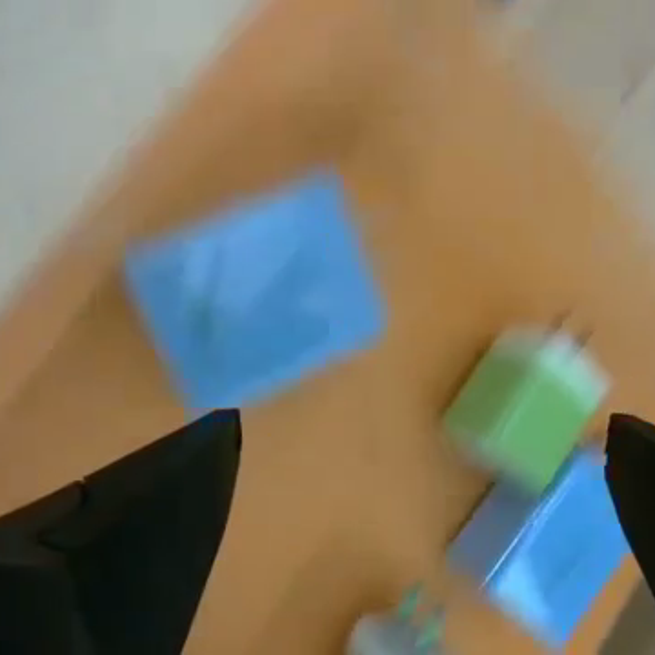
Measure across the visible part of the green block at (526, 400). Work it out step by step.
Physical size: about 3.9 cm
Endpoints: (477, 368), (580, 437)
Size in the image = sqrt((580 - 477)^2 + (437 - 368)^2) = 124 px
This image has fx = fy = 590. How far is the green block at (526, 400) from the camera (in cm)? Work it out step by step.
Distance from the camera = focal length * physical size / size in the image = 590 * 3.9 / 124 = 18.6 cm
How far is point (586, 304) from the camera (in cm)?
23.1
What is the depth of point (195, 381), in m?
0.143
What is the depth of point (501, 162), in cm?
20.8
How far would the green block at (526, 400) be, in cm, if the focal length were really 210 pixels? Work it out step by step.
Distance from the camera = focal length * physical size / size in the image = 210 * 3.9 / 124 = 6.6 cm
